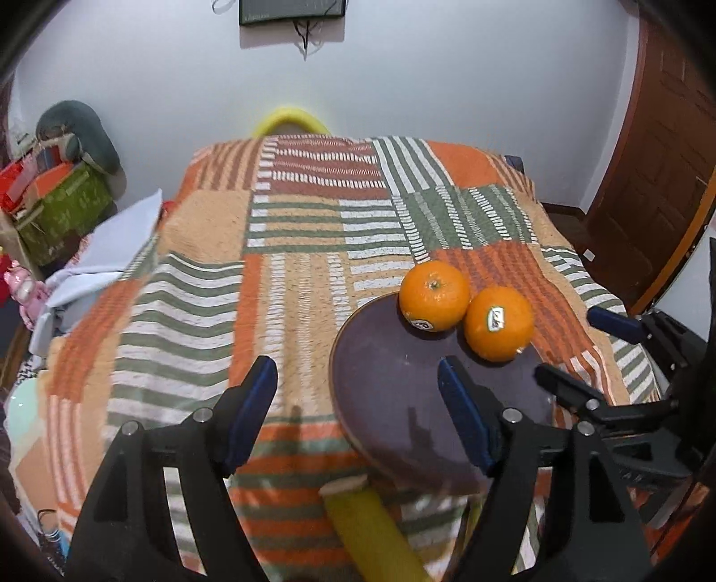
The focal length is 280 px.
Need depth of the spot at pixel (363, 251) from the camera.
32.2 centimetres
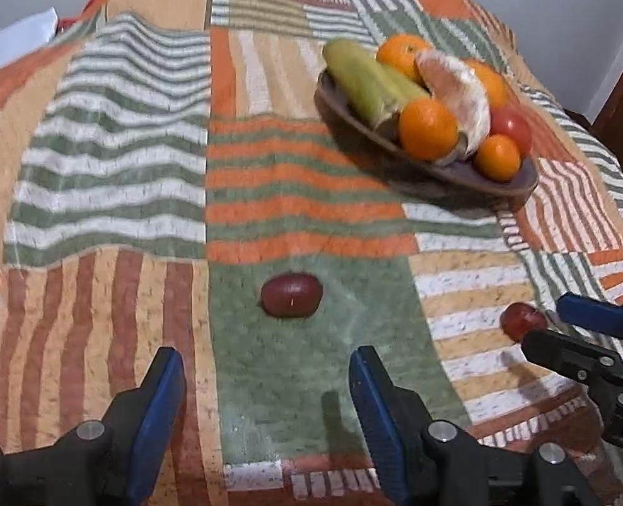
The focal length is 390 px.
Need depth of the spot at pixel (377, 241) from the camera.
21.6 centimetres
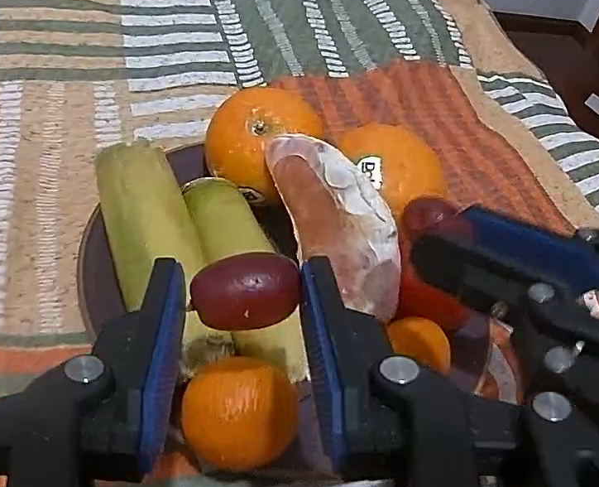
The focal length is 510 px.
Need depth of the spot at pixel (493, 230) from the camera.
16.4 centimetres
